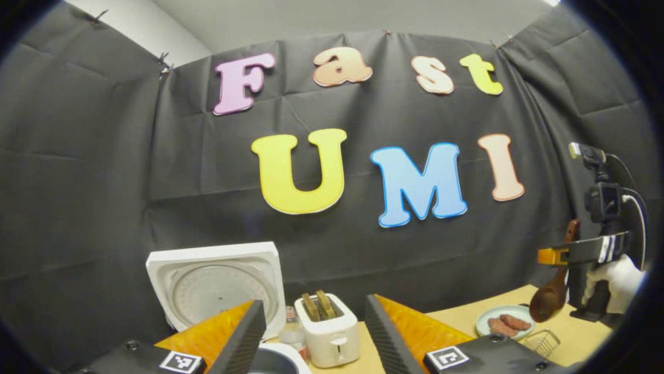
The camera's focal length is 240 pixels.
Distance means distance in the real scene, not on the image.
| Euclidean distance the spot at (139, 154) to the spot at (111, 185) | 0.23 m |
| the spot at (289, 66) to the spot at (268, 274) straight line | 0.97 m |
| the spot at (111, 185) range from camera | 0.60 m |
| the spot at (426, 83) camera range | 0.89 m |
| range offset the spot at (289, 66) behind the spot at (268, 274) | 0.53 m |
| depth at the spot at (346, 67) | 0.91 m |
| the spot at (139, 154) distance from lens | 0.76 m |
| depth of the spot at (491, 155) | 0.81 m |
